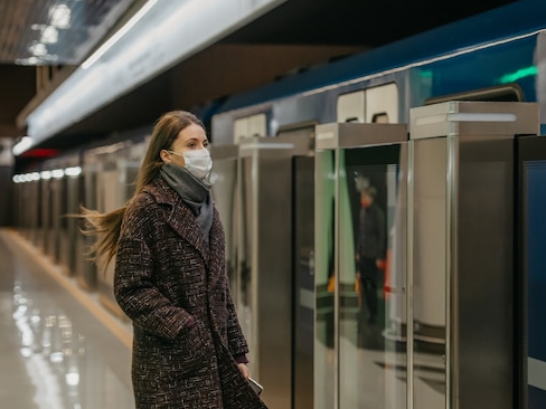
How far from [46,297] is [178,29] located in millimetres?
6335

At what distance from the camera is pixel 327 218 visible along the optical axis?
221 inches

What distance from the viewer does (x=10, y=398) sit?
8266mm

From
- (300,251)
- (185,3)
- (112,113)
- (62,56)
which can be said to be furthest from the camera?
(112,113)

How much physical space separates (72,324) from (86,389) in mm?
4332

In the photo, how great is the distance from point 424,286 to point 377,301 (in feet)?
3.01

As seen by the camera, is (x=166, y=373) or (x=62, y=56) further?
(x=62, y=56)

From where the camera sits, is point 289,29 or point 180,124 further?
point 289,29

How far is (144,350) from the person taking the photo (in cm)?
384

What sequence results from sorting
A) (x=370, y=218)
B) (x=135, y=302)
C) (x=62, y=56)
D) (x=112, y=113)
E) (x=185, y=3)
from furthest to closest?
1. (x=112, y=113)
2. (x=62, y=56)
3. (x=185, y=3)
4. (x=370, y=218)
5. (x=135, y=302)

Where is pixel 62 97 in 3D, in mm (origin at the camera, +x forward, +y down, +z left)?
(24047, -2300, 4539)

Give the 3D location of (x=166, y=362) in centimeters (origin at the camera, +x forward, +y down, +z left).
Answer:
(378, 54, 36)

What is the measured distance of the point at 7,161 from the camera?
54.4m

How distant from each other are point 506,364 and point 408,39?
327 centimetres

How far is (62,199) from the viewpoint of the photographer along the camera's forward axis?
81.8 ft

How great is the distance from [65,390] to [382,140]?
4230 millimetres

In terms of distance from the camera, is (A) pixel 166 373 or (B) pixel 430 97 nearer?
(A) pixel 166 373

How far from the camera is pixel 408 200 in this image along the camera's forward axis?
450cm

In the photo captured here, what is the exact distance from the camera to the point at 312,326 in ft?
22.6

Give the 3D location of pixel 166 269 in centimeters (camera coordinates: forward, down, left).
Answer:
(382, 22, 37)

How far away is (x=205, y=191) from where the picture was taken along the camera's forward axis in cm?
397

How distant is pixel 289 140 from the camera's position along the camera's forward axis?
7.00 metres

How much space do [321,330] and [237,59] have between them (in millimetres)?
9240
